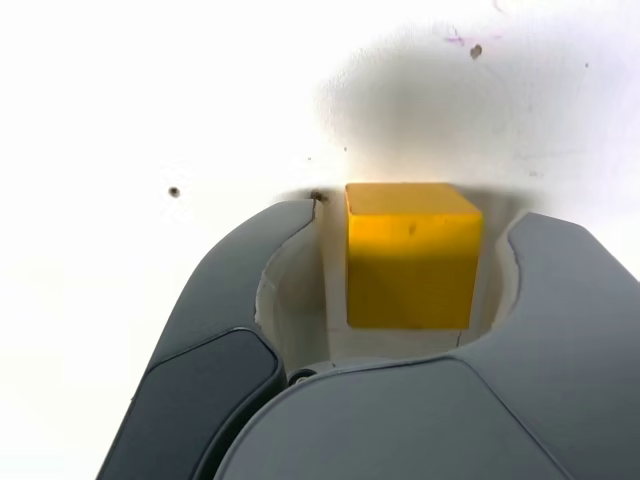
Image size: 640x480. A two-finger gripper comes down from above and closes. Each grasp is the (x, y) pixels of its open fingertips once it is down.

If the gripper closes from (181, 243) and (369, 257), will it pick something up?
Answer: No

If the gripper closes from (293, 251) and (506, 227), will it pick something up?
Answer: Yes

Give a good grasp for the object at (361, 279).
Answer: [[314, 239], [479, 242]]

